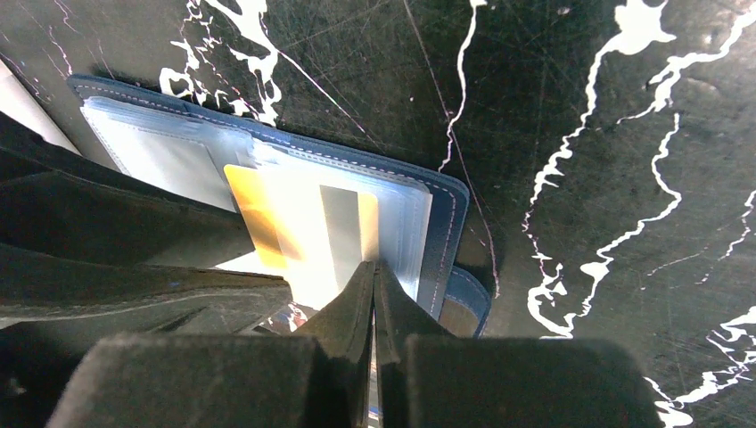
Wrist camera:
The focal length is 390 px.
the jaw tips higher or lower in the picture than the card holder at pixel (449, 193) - Lower
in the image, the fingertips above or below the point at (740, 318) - Above
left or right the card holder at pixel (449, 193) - Right
